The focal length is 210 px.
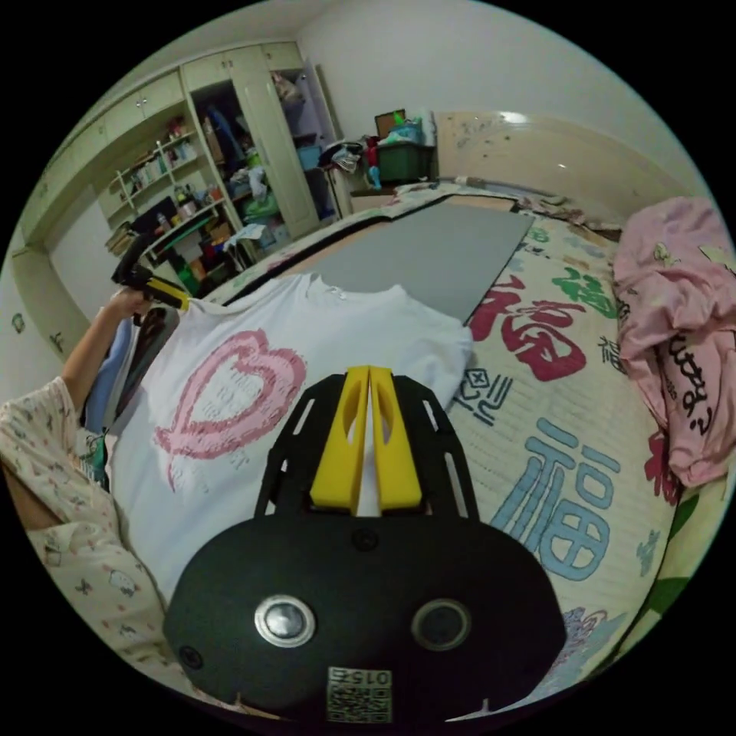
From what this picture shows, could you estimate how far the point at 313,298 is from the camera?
573 mm

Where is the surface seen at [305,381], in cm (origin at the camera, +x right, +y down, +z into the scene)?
(-10.8, 1.1, 39.8)

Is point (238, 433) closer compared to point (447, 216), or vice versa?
point (238, 433)

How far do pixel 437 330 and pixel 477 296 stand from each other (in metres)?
0.184

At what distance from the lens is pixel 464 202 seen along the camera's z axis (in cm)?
118.6

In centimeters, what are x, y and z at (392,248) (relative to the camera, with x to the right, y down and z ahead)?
(11.7, -49.0, 74.2)

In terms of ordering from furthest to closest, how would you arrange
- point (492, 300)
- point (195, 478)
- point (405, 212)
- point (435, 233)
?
point (405, 212), point (435, 233), point (492, 300), point (195, 478)

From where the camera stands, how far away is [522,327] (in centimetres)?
37.2

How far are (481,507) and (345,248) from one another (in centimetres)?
96.8

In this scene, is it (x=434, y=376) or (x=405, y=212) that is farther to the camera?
(x=405, y=212)

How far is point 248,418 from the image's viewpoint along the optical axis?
37.6 cm

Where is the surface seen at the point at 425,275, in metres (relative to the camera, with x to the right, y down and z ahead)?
(0.179, -0.286, 0.564)

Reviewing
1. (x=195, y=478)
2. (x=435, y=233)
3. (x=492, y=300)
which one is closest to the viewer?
(x=195, y=478)

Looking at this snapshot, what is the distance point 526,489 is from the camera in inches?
8.53

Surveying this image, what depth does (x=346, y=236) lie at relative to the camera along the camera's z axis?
1004 millimetres

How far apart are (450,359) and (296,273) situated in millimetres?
732

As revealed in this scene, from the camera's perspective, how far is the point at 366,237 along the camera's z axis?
2.906 ft

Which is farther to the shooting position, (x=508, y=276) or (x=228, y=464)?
(x=508, y=276)

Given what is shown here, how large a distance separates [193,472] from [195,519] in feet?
0.312

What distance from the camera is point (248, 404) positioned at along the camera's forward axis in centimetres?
39.6

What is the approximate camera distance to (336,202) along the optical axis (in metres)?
2.728

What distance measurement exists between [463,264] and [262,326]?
2.057 ft

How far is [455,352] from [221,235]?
4.099 m
